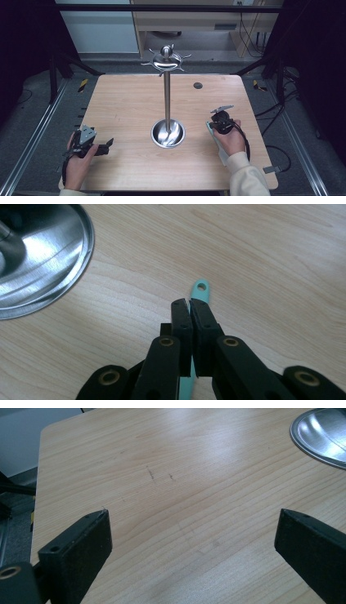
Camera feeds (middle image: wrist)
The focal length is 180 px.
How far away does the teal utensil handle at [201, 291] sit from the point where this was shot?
16.2 cm, roughly.
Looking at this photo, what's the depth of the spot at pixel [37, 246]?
About 16.9 cm.
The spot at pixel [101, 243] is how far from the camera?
Roughly 17.6 cm.
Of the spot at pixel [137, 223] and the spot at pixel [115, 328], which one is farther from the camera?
It's the spot at pixel [137, 223].
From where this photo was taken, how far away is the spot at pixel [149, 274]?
About 16.7 cm from the camera.
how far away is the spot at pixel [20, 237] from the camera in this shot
About 16.7 cm from the camera.
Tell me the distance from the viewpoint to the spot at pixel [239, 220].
It's 18.9 cm away.
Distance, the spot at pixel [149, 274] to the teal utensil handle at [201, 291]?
I get 5.0 cm.
